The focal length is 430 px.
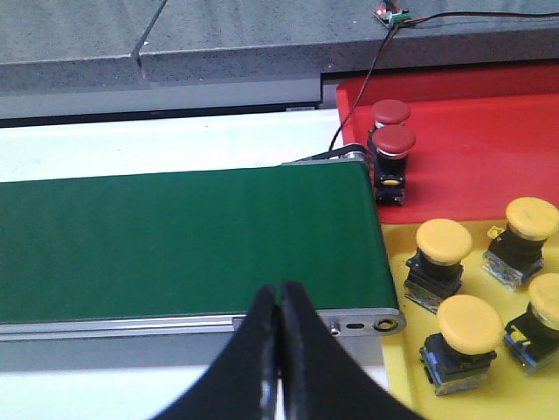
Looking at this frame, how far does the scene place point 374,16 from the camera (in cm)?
54.0

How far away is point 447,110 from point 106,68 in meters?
0.424

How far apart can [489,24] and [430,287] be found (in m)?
0.339

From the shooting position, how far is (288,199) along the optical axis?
35.9 centimetres

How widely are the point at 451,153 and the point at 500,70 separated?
5.44 inches

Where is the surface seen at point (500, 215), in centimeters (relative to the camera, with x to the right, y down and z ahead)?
(19.4, 1.4, 37.6)

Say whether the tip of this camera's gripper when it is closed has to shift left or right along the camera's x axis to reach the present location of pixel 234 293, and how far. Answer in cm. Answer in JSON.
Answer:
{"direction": "left", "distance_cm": 3.2}

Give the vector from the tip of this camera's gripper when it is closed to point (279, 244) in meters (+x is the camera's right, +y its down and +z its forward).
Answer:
(-0.001, 0.002, 0.211)

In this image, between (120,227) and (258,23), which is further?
(258,23)

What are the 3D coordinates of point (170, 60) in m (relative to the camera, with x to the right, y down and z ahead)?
(-0.128, -0.167, 0.521)

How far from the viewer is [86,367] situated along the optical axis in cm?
34.5

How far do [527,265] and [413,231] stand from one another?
0.090 m

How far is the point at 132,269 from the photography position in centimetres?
32.2

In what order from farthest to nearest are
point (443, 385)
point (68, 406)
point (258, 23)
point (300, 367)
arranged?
1. point (258, 23)
2. point (68, 406)
3. point (443, 385)
4. point (300, 367)

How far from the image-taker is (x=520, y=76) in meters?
0.533

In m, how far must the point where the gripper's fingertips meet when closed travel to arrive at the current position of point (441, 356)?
0.212

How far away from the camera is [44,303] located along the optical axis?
0.307 metres

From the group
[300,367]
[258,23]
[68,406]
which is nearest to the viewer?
[300,367]

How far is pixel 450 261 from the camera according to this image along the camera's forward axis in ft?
0.980

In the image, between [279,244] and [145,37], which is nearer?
[279,244]

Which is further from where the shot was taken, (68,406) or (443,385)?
(68,406)

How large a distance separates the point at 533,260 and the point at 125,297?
308 millimetres

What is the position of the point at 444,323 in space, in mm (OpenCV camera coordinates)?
(102, 75, 263)

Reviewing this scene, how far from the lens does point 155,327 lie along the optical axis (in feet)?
0.968

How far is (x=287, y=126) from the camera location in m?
0.556

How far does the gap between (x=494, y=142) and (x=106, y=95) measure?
48.5 cm

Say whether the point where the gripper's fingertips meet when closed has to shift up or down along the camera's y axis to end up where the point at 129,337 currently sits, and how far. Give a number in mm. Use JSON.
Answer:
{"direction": "down", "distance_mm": 64}
